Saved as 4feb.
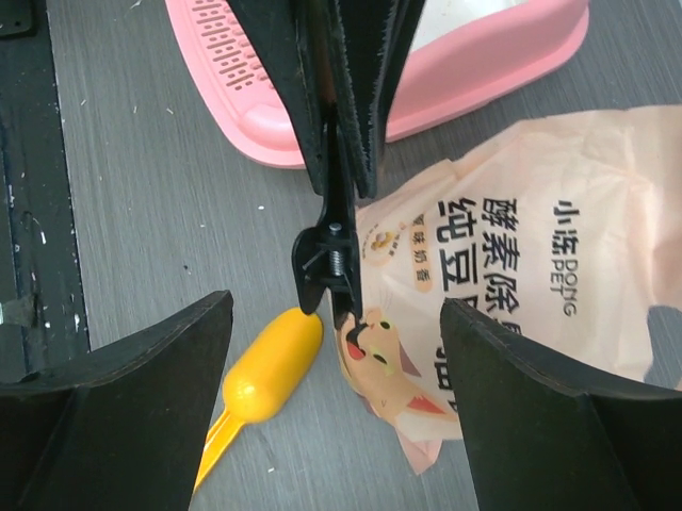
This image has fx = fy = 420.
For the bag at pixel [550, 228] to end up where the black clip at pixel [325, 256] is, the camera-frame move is 13.2cm left, 1.7cm down and 9.9cm back.
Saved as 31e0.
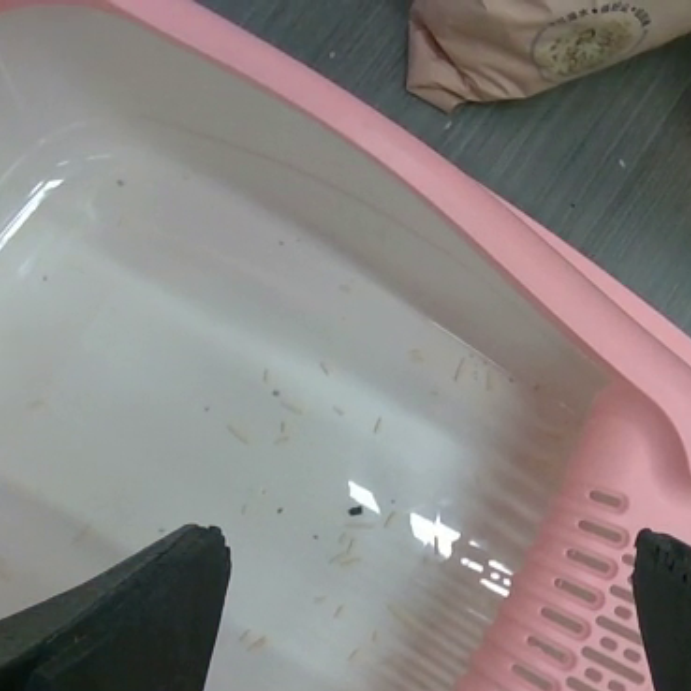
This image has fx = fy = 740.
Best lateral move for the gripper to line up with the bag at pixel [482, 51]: right.
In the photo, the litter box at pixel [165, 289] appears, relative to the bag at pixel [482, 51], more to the left.
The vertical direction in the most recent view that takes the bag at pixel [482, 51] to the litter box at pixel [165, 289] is down.
